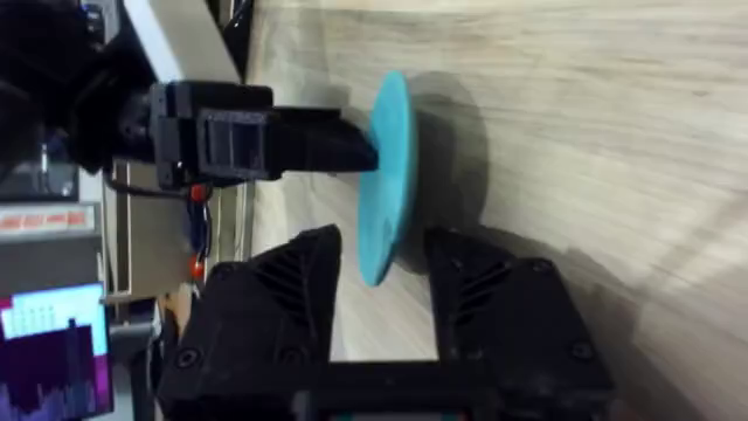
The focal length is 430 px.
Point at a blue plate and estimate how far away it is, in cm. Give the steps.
Location: (395, 170)
Edge pixels: (377, 285), (398, 73)
Span in the image = sqrt((398 - 377)**2 + (285 - 73)**2) = 213 px
True span ~ 10.5 cm
Depth = focal length * true span / span in the image = 430 * 10.5 / 213 = 21.2 cm
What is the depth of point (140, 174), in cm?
51.2
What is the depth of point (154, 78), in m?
0.303
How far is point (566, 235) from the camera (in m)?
0.169
